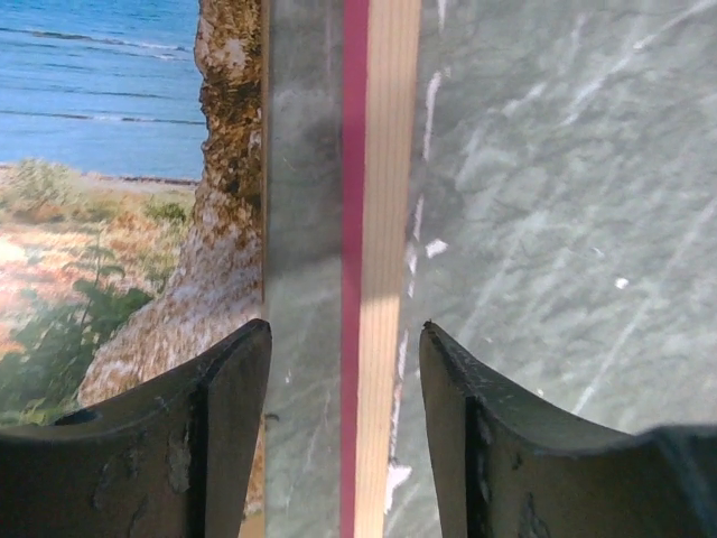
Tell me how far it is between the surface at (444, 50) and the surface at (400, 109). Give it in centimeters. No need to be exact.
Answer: 2 cm
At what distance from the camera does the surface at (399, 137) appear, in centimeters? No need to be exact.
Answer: 16 cm
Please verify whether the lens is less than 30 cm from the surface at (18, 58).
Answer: yes
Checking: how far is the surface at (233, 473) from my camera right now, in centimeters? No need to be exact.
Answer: 11 cm
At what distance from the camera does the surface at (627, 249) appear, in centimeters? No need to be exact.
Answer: 23 cm
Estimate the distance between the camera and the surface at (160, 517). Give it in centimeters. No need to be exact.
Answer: 7 cm
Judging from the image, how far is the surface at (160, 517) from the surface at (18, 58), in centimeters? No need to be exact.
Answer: 11 cm
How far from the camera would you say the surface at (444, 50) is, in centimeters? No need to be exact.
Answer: 15 cm
